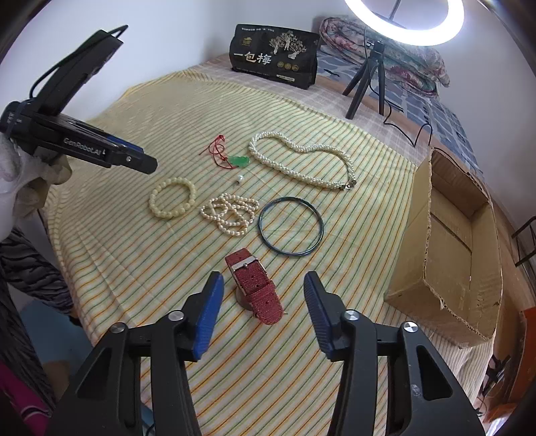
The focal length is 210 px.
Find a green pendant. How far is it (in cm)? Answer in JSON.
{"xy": [239, 161], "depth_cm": 25.2}
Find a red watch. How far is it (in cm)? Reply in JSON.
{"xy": [257, 295], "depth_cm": 12.6}
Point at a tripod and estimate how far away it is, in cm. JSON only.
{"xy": [375, 65], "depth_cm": 28.7}
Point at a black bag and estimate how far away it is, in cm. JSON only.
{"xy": [274, 53], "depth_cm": 37.9}
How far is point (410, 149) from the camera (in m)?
0.334
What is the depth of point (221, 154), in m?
0.262
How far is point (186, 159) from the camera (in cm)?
25.4
